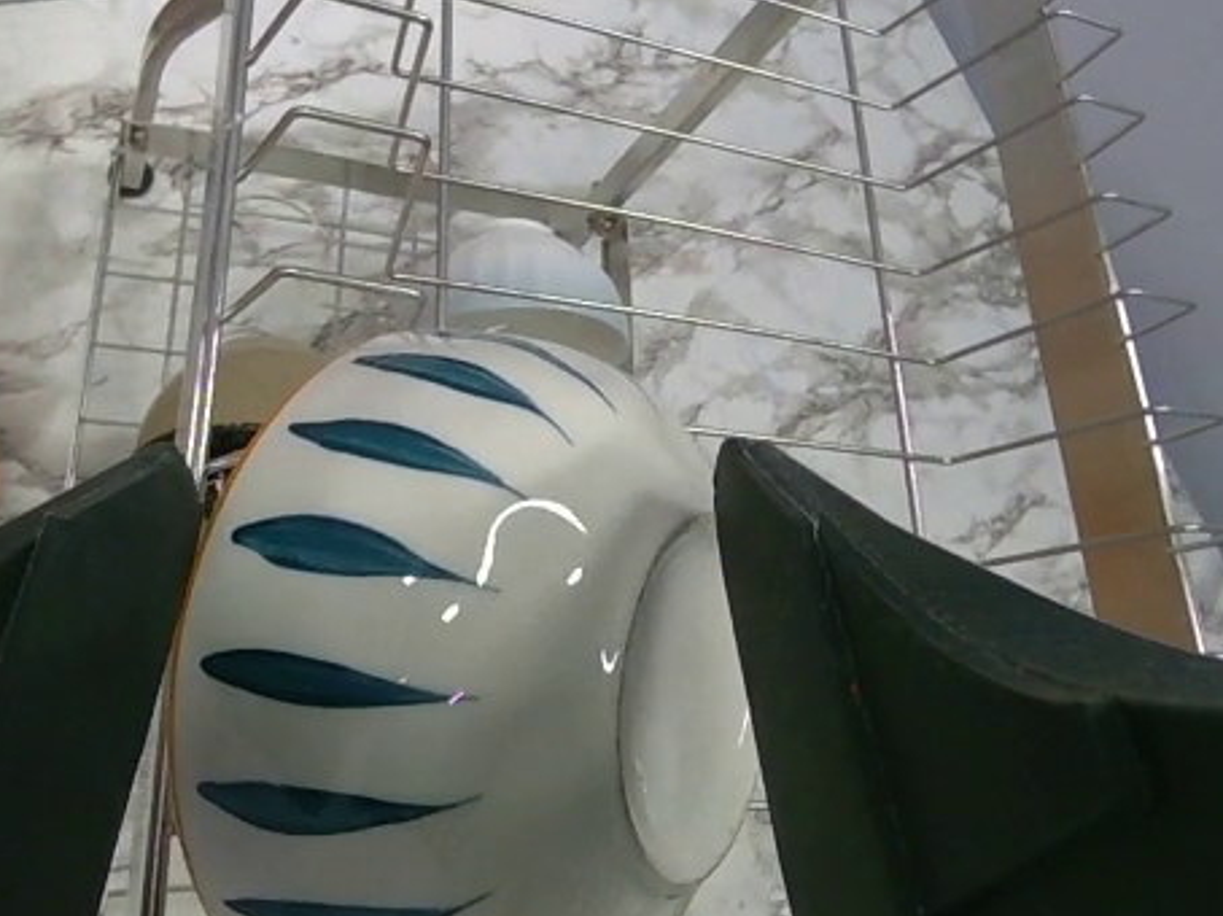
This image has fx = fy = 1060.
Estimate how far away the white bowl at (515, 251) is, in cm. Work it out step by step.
Actual size ~ 8.3 cm
Opposite edges: (451, 266), (619, 303)
Size in pixels = sqrt((619 - 451)**2 + (303 - 266)**2) = 172 px
Depth = focal length * actual size / size in pixels = 1060 * 8.3 / 172 = 51.2 cm
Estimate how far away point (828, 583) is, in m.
0.100
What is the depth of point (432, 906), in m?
0.128
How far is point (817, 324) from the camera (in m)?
0.743
